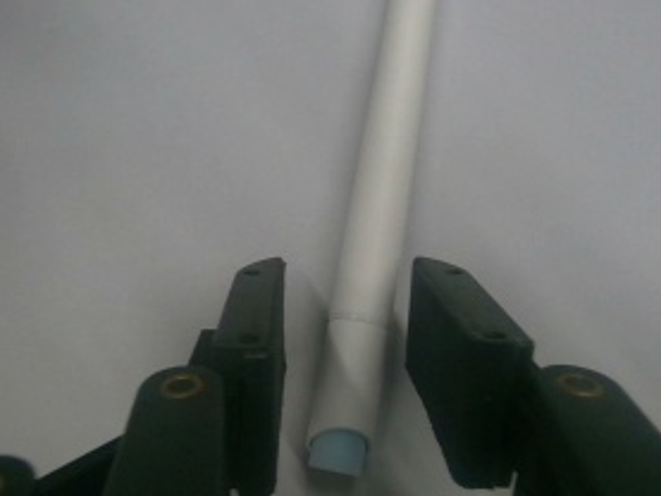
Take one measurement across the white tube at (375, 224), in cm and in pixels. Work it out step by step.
True size ≈ 1.3 cm
Opposite edges: (349, 220), (405, 230)
Size in pixels = √((405 - 349)² + (230 - 220)²) = 57 px
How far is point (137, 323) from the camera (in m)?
0.115
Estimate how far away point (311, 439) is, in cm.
10.0
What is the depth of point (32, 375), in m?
0.111
